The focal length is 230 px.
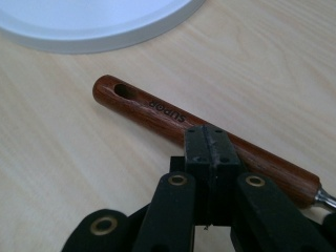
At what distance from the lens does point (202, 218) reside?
3.06 inches

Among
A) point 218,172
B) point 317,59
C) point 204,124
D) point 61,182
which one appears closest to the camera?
point 218,172

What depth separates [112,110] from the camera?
13.6 cm

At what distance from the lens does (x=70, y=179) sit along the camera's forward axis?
12.7 centimetres

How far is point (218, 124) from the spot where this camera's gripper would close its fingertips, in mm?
29

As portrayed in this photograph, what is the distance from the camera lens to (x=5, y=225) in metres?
0.119

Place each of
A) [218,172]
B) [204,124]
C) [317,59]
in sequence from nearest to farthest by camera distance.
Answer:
[218,172]
[204,124]
[317,59]

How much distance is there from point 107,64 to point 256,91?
0.103 m

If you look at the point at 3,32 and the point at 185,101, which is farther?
the point at 3,32

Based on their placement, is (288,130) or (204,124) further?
(288,130)

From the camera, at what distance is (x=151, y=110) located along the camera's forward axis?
10.8 cm

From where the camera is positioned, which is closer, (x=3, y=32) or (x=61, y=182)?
(x=61, y=182)

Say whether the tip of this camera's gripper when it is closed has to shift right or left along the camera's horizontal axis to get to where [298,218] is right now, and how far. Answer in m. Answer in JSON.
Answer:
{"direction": "right", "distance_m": 0.017}

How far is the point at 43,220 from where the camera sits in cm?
11.9

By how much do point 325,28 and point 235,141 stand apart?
0.137 metres

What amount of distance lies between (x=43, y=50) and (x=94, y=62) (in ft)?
0.132

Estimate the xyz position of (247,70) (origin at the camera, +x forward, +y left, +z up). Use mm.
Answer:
(150, -53, 37)

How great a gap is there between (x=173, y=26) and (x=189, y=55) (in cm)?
3.2

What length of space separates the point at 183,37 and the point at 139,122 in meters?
0.080

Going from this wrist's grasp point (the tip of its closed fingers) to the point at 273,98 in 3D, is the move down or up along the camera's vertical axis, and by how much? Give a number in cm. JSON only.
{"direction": "up", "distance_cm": 2.6}

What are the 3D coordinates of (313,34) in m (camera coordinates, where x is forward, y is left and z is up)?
(0.161, -0.107, 0.067)

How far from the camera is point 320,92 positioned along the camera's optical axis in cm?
13.9

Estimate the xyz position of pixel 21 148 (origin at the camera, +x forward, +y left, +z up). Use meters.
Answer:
(0.138, 0.086, -0.013)

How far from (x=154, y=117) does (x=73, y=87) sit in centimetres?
7.7

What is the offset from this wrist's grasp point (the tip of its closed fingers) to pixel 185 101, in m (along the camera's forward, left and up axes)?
(0.032, 0.004, 0.024)

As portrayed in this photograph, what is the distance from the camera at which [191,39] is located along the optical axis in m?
0.167

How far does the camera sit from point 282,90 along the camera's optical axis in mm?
142
